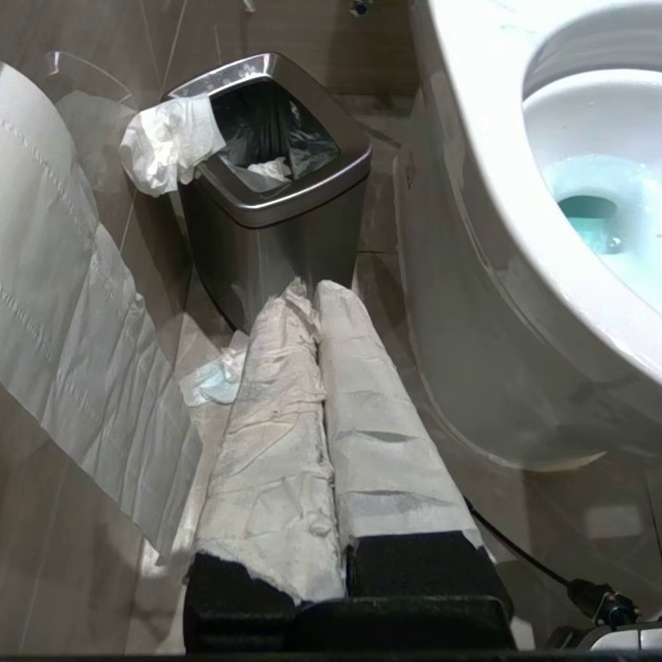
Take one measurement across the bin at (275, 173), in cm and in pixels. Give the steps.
Physical span ~ 27.2 cm
Opposite edges: (247, 58), (300, 276)
Span in pixels = sqrt((300 - 247)**2 + (276 - 58)**2) = 224 px
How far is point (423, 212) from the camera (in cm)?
80.9
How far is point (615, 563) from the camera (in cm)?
68.1
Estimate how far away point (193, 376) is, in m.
0.84
